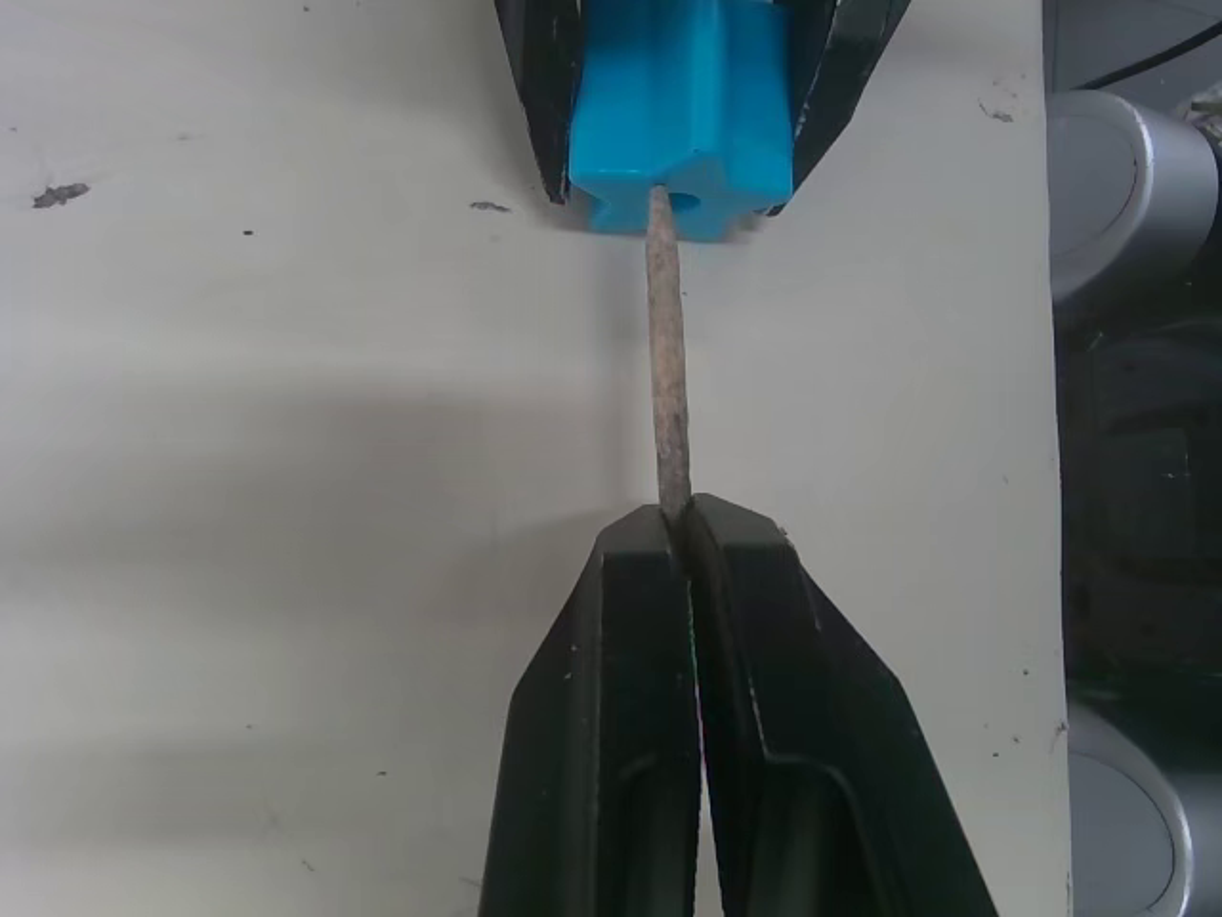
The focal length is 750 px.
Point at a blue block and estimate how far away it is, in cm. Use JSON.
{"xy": [680, 109], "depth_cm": 9.2}
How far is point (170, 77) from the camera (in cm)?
10.3
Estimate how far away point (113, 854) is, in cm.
9.1
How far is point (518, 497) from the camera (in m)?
0.106
